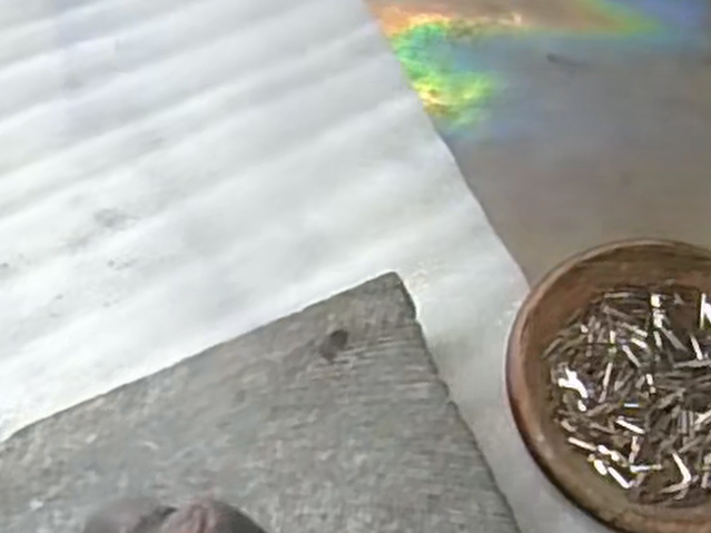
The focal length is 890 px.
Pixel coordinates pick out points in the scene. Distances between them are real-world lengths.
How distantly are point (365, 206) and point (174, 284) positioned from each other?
0.082m

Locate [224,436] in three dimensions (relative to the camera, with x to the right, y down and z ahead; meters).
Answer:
(-0.037, 0.048, 0.260)

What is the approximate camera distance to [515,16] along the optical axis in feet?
1.412

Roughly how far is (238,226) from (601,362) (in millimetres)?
151

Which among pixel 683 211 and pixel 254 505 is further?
pixel 683 211

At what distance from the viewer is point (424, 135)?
15.19 inches

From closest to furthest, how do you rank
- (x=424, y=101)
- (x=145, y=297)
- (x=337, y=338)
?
(x=337, y=338) → (x=145, y=297) → (x=424, y=101)

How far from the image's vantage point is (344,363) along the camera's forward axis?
0.272 m

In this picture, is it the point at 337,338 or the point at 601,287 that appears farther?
the point at 601,287

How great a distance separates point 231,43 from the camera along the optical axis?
0.412m

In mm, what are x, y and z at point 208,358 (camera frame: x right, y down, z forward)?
(-43, 27, 271)

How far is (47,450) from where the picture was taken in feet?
0.844

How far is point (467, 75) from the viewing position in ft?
1.338

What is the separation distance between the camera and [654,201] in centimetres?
37.8

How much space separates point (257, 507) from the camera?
0.250 m

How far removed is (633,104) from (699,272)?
0.315ft

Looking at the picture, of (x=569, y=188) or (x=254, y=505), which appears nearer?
(x=254, y=505)

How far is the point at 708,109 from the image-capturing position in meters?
0.404

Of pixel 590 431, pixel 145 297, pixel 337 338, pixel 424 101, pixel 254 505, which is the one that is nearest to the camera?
pixel 254 505

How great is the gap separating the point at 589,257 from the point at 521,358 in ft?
0.177

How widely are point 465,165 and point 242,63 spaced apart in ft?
0.373

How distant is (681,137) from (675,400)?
13.4 cm

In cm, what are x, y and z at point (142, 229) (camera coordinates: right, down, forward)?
(-8.4, -1.5, 36.0)
